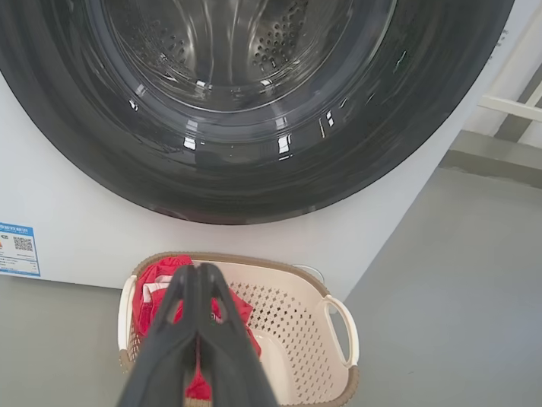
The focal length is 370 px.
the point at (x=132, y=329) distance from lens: 17 inches
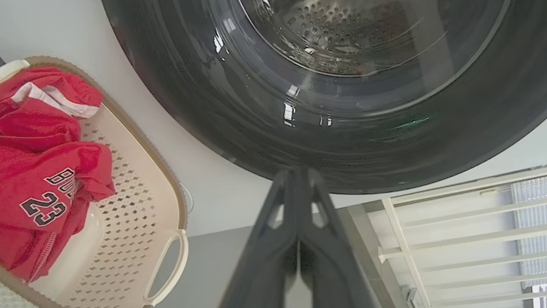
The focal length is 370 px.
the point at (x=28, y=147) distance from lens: 16 inches
